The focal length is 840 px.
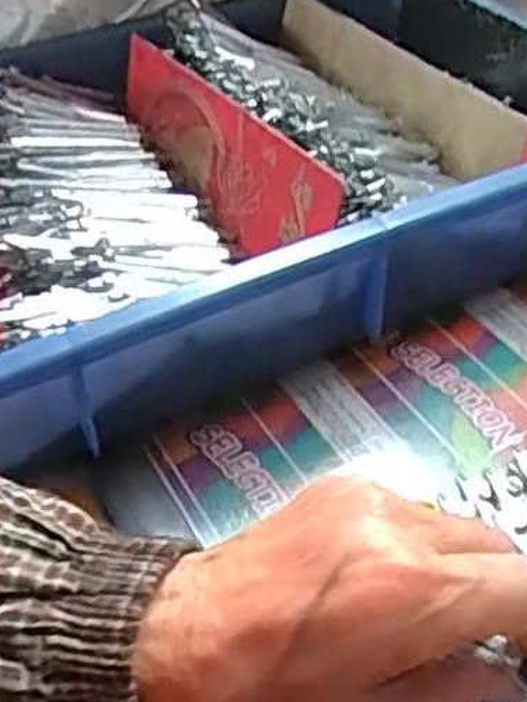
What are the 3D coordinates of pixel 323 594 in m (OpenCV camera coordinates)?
(0.015, 0.061, 0.208)

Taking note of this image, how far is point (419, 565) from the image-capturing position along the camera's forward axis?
0.674ft

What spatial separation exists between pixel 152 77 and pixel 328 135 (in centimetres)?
13.4

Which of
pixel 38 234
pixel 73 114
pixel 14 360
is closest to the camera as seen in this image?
pixel 14 360

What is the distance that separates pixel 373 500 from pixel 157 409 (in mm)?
186

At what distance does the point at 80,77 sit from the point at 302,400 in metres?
0.262

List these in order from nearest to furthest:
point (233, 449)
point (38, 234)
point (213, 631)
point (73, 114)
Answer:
point (213, 631)
point (233, 449)
point (38, 234)
point (73, 114)

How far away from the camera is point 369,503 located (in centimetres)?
21.9

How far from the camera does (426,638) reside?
206 mm

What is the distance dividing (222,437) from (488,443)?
12.2cm

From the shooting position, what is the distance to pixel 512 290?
459 millimetres

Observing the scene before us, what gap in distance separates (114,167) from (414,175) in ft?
0.581

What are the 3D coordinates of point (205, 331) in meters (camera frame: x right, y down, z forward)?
(-0.025, -0.008, 0.357)

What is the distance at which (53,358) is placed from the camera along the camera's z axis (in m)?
0.320

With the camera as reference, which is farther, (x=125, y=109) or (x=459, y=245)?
(x=125, y=109)

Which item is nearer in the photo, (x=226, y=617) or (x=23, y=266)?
(x=226, y=617)

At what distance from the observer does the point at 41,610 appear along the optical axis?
0.750 ft

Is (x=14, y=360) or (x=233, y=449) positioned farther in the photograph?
(x=233, y=449)

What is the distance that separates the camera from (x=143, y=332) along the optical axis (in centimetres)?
33.6

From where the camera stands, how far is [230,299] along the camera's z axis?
35.0 cm

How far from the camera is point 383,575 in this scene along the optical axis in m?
0.205

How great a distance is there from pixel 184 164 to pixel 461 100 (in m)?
0.167

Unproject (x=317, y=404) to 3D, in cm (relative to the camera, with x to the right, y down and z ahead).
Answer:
(2.6, 2.6, 40.5)
